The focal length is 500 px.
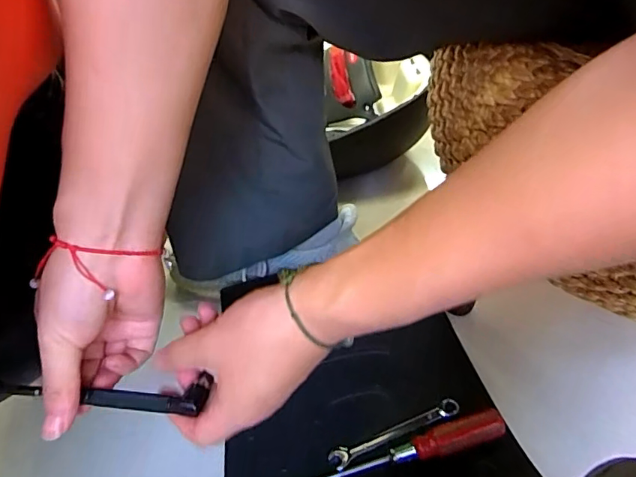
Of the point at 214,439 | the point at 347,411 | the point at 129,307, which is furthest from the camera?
the point at 347,411

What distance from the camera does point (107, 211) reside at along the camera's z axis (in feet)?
0.933

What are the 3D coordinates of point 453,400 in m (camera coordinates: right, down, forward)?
(0.132, 0.159, 0.478)

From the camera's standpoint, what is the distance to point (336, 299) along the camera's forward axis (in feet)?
0.783

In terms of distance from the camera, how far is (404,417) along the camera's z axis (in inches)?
18.96

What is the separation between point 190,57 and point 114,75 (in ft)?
0.127

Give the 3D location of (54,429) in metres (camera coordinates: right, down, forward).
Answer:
(-0.156, 0.114, 0.303)

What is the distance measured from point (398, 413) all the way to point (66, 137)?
37.7 centimetres

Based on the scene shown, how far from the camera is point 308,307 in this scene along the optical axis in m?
0.247

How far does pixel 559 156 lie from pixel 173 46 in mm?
192

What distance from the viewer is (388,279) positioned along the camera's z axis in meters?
0.221

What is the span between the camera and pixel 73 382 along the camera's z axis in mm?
308

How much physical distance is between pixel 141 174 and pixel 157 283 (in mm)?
75

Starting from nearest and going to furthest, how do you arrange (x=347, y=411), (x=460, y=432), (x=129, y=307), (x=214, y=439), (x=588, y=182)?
(x=588, y=182)
(x=214, y=439)
(x=129, y=307)
(x=460, y=432)
(x=347, y=411)

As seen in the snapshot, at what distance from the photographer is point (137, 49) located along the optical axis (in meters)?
0.252

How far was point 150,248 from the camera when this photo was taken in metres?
0.308

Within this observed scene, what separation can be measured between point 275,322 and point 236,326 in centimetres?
2.3

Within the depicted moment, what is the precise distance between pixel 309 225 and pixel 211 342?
0.925 ft

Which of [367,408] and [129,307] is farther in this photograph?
[367,408]

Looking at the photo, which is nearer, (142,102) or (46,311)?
(142,102)

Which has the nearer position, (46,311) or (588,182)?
(588,182)

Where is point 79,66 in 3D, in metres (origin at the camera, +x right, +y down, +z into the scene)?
(-0.119, -0.086, 0.259)

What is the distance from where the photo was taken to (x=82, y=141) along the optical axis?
274 mm
